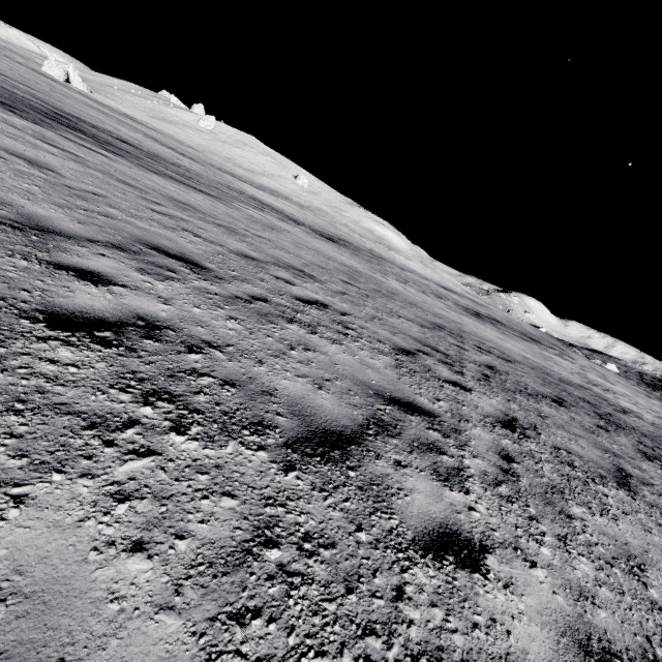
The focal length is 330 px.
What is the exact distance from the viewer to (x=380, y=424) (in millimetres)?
3441

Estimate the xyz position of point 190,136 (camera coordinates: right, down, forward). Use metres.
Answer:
(-27.13, -37.74, 64.06)

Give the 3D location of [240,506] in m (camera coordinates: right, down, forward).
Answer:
(-0.51, 0.98, 1.86)

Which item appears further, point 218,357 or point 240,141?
point 240,141

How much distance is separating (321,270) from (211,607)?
9.88m

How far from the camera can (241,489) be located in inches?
77.1

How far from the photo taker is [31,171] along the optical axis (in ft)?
18.9

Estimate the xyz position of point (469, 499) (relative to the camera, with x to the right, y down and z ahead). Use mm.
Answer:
(1241, 1511, 2975)

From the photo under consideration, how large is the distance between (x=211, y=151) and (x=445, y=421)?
234 ft

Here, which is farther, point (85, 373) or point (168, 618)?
point (85, 373)

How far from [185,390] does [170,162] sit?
953 inches

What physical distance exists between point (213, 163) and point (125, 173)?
142 ft

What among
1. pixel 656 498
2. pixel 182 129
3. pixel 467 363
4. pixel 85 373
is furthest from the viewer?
pixel 182 129

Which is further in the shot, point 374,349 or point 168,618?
point 374,349

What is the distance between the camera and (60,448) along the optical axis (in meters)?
1.68

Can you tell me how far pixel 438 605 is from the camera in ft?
6.15

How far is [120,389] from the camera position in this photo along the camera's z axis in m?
2.22

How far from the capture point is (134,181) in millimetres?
9555

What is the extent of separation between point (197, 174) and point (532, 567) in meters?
27.2

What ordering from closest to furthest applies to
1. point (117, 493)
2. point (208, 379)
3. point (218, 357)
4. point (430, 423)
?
point (117, 493)
point (208, 379)
point (218, 357)
point (430, 423)

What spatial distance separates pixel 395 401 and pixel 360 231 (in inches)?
2654

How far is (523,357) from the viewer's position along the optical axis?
15500 millimetres

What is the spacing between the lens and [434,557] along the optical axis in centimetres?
218
